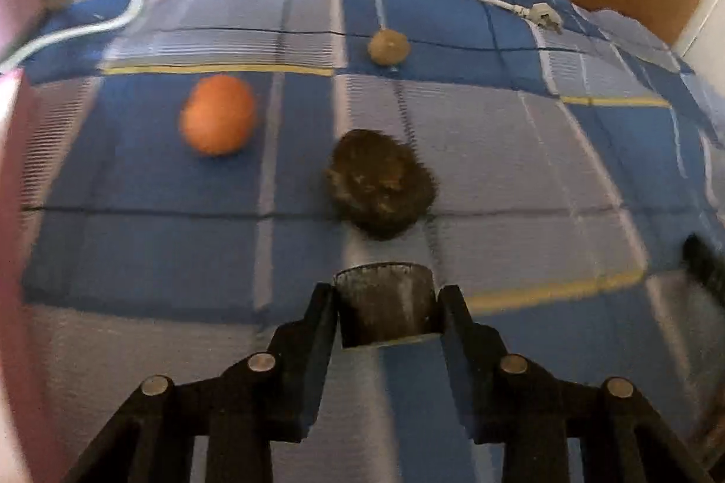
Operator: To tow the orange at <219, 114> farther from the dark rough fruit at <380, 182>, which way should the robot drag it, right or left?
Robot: Left
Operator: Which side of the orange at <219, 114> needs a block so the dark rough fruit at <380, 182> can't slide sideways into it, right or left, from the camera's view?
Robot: Right
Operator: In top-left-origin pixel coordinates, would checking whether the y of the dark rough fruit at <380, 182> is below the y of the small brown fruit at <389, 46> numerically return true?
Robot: No
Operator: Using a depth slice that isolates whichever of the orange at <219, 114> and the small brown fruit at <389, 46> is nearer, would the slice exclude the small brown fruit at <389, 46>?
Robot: Yes
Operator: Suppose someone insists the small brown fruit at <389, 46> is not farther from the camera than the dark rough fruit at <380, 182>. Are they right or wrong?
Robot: Wrong
